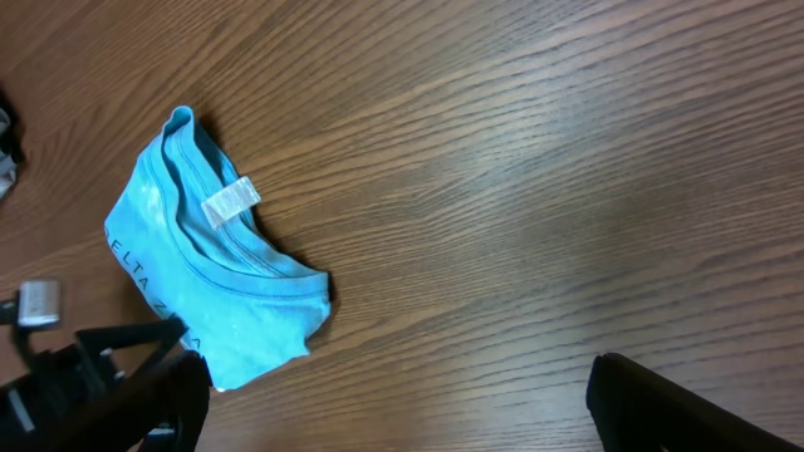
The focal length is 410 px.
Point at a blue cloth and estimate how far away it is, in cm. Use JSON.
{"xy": [214, 276], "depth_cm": 34.3}
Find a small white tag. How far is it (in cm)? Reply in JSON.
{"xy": [235, 199], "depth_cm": 36.1}
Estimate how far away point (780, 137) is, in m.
0.22
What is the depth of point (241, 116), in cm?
35.9
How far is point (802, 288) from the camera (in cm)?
23.3
